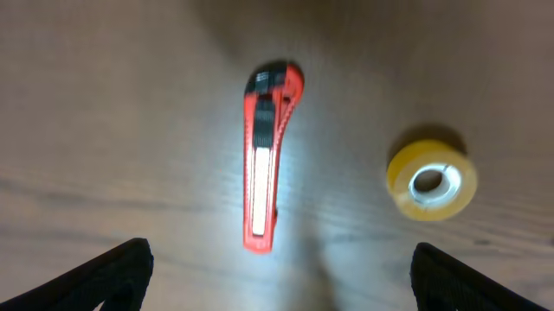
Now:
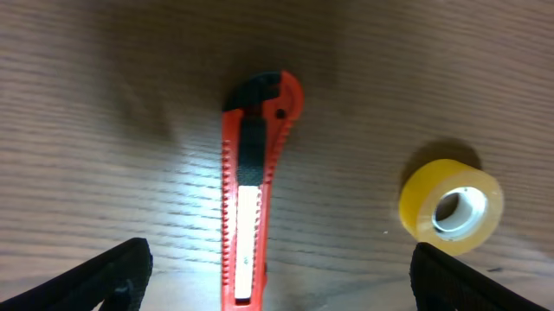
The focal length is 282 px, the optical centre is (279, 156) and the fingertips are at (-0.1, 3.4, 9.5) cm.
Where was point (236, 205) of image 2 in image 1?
[254, 165]
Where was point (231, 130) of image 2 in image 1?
[249, 111]
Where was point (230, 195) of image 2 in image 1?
[249, 157]
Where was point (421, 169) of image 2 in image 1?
[406, 147]
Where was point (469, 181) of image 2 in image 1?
[445, 160]
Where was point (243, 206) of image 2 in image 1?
[258, 166]
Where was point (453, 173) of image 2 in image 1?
[428, 152]
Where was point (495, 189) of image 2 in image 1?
[469, 169]
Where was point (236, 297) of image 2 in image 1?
[254, 232]
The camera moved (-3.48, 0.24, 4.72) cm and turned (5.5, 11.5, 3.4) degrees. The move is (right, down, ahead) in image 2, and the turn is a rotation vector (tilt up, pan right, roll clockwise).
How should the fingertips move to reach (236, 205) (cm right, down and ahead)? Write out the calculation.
In image 1: (254, 165)
Lens distortion: small
With the camera's turn undone = (254, 165) rotated by (-5.5, -11.5, -3.4) degrees = (196, 197)
Disparity in x = 196 - 236 = -40 px
Pixels from centre = 196 - 279 = -83 px
Depth = (focal length * move right - pixels from centre * move ahead) / disparity = (282 * (-3.48) - (-83) * 4.72) / (-40) = (-981.36 - (-391.76)) / (-40) = -589.6 / (-40) = 14.7 cm
Right of the camera = (x - centre x) * depth / focal length = (236 - 279) * 14.7 / 282 = -2.2 cm
Down from the camera = (y - centre y) * depth / focal length = (205 - 156) * 14.7 / 282 = 2.6 cm
Offset = (right, down, depth) - fingertips = (-2.2, 2.6, 14.7) - (-0.1, 3.4, 9.5) = (-2.1, -0.8, 5.2) cm
Between the fingers? no
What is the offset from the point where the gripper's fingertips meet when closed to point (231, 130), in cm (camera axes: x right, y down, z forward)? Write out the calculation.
In image 1: (249, 111)
Lens distortion: small
With the camera's turn undone = (249, 111) rotated by (-5.5, -11.5, -3.4) degrees = (188, 141)
Disparity in x = 188 - 231 = -43 px
Pixels from centre = 188 - 279 = -91 px
Depth = (focal length * move right - pixels from centre * move ahead) / disparity = (282 * (-3.48) - (-91) * 4.72) / (-43) = (-981.36 - (-429.52)) / (-43) = -551.84 / (-43) = 12.8 cm
Right of the camera = (x - centre x) * depth / focal length = (231 - 279) * 12.8 / 282 = -2.2 cm
Down from the camera = (y - centre y) * depth / focal length = (130 - 156) * 12.8 / 282 = -1.2 cm
Offset = (right, down, depth) - fingertips = (-2.2, -1.2, 12.8) - (-0.1, 3.4, 9.5) = (-2.1, -4.6, 3.3) cm
Between the fingers? no
